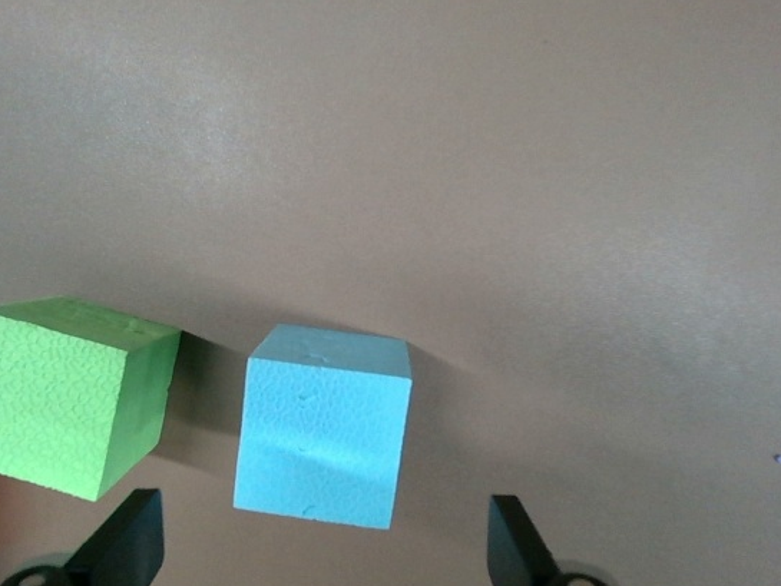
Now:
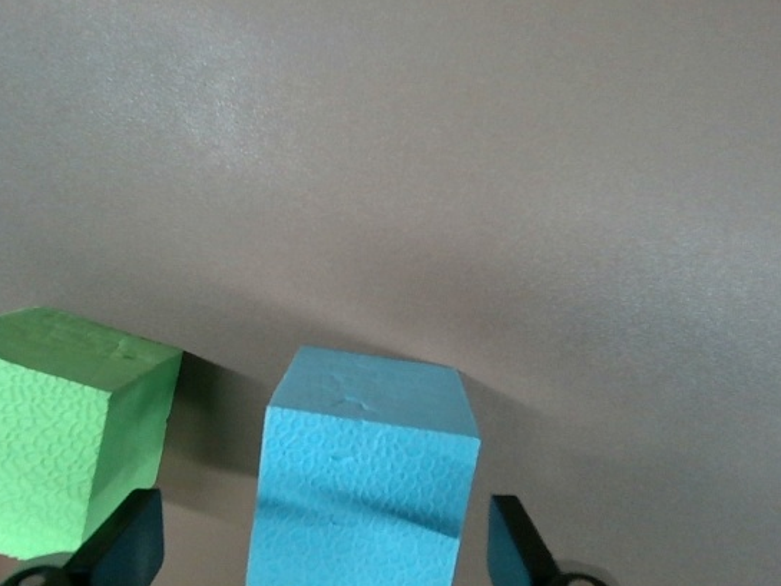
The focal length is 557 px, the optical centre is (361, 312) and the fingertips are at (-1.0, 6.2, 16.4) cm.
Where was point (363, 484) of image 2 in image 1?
[323, 417]
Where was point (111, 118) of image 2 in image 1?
[123, 142]
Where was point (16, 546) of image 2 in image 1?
[51, 478]
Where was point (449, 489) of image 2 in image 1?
[389, 420]
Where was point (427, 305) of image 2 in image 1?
[380, 288]
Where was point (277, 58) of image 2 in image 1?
[255, 93]
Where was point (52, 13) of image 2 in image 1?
[76, 60]
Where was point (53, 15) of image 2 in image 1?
[78, 61]
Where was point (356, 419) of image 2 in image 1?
[317, 366]
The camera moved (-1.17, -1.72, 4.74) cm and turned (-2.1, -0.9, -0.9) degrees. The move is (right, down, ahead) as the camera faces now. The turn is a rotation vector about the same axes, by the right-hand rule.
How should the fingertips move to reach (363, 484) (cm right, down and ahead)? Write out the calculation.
Same point in image 1: (323, 417)
Lens distortion: small
With the camera's turn undone = (323, 417) rotated by (2.1, 0.9, 0.9) degrees = (331, 395)
Shift in y = 395 - 484 = -89 px
Pixels from centre = 395 - 312 = 83 px
Depth = (focal length * move down - pixels from centre * move ahead) / shift = (557 * (-1.72) - 83 * 4.74) / (-89) = (-958.04 - 393.42) / (-89) = -1351.46 / (-89) = 15.2 cm
Right of the camera = (x - centre x) * depth / focal length = (363 - 361) * 15.2 / 557 = 0.1 cm
Down from the camera = (y - centre y) * depth / focal length = (484 - 312) * 15.2 / 557 = 4.7 cm
From the fingertips = (right, down, depth) - fingertips = (0.1, 4.7, 15.2) - (-1.0, 6.2, 16.4) = (1.1, -1.5, -1.2) cm
Between the fingers? maybe
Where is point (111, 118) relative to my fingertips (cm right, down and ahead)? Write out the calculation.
Same point in image 1: (123, 142)
Lens distortion: small
With the camera's turn undone = (123, 142) rotated by (2.1, 0.9, 0.9) degrees = (133, 117)
Shift in x = 133 - 111 = 22 px
Pixels from centre = 133 - 361 = -228 px
Depth = (focal length * move right - pixels from centre * move ahead) / shift = (557 * (-1.17) - (-228) * 4.74) / 22 = (-651.69 - (-1080.72)) / 22 = 429.03 / 22 = 19.5 cm
Right of the camera = (x - centre x) * depth / focal length = (111 - 361) * 19.5 / 557 = -8.8 cm
Down from the camera = (y - centre y) * depth / focal length = (118 - 312) * 19.5 / 557 = -6.8 cm
From the fingertips = (right, down, depth) - fingertips = (-8.8, -6.8, 19.5) - (-1.0, 6.2, 16.4) = (-7.8, -13.0, 3.1) cm
Between the fingers? no
